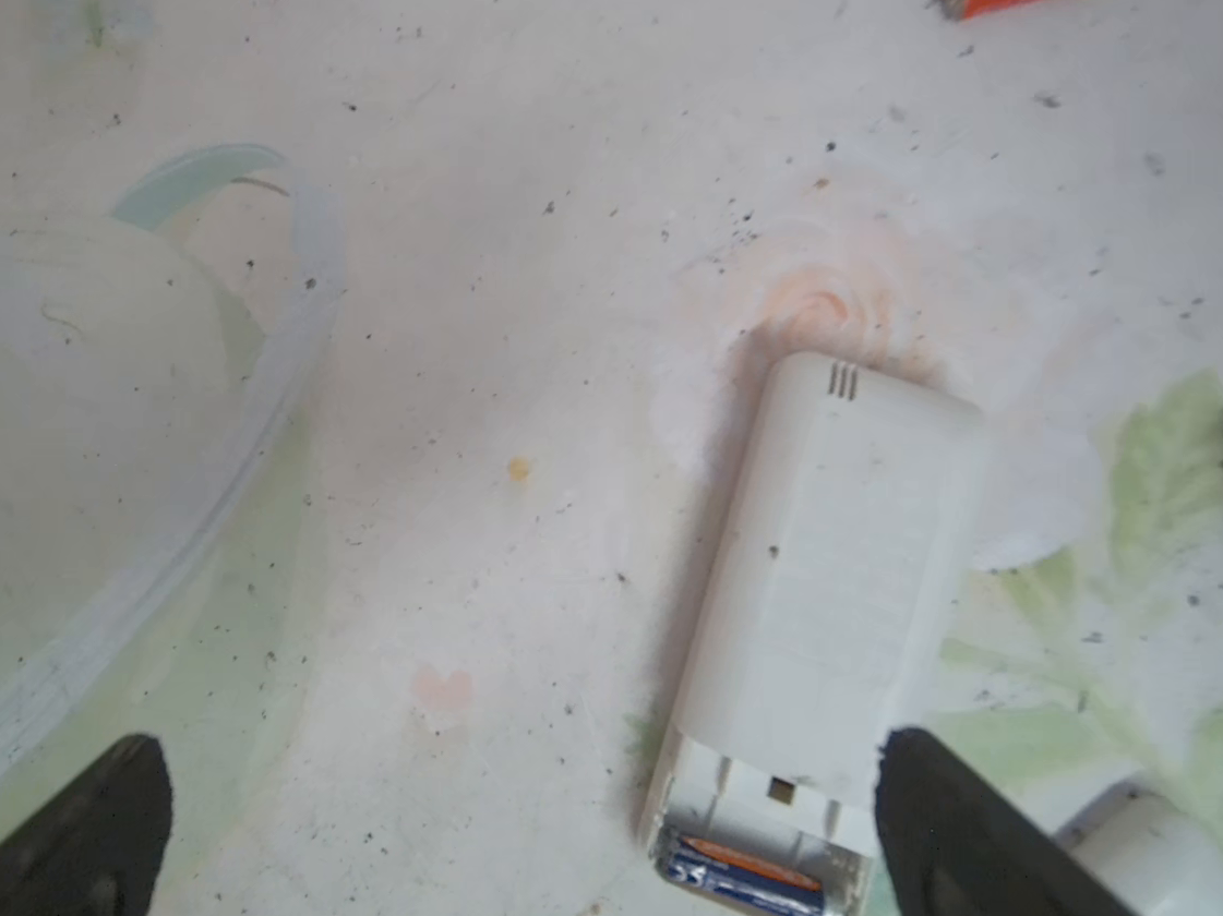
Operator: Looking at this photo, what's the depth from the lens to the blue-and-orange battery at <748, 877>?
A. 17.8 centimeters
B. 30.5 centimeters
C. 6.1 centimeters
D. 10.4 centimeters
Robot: A.
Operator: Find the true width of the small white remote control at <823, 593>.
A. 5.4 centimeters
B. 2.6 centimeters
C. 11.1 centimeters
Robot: A.
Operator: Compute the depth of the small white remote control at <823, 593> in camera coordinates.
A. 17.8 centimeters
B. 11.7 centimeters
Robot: A.
